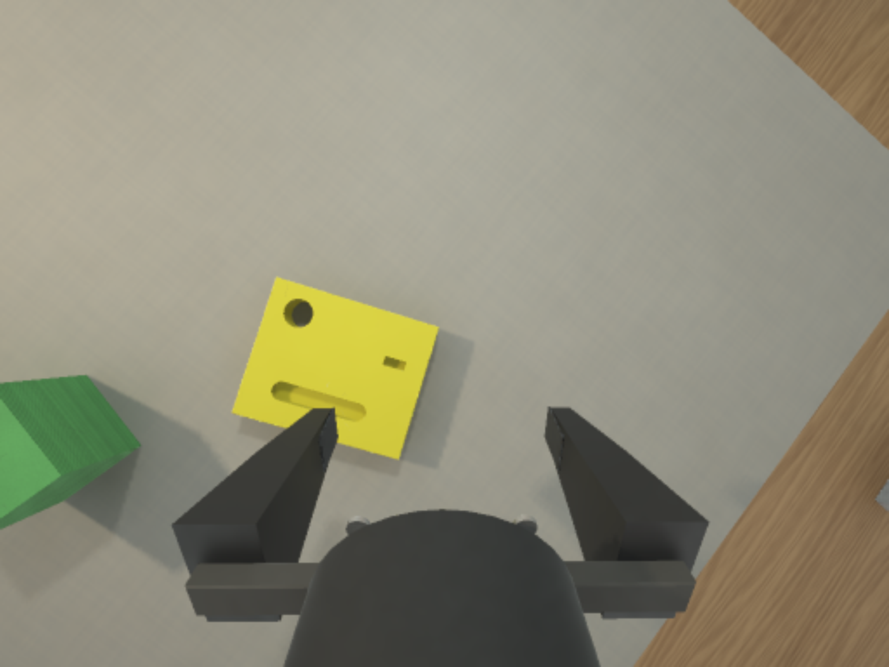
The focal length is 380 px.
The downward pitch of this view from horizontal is 85°.
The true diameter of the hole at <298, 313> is 0.6 inches.
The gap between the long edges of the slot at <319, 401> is 0.4 inches.
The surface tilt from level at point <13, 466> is 0°.
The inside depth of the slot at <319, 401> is 0.2 inches.
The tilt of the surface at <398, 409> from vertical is 90°.
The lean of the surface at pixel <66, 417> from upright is 0°.
